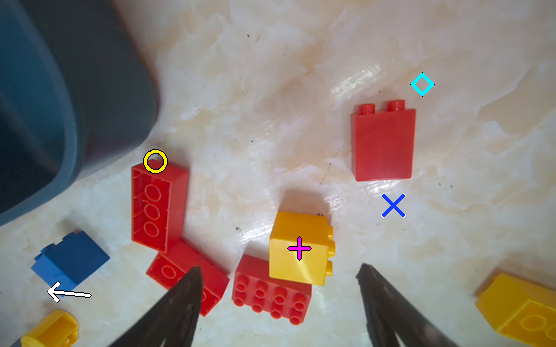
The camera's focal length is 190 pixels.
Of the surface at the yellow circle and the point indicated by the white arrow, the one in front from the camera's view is the surface at the yellow circle.
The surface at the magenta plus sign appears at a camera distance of 12.5 cm.
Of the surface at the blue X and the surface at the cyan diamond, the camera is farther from the surface at the blue X.
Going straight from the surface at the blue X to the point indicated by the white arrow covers 40.5 cm.
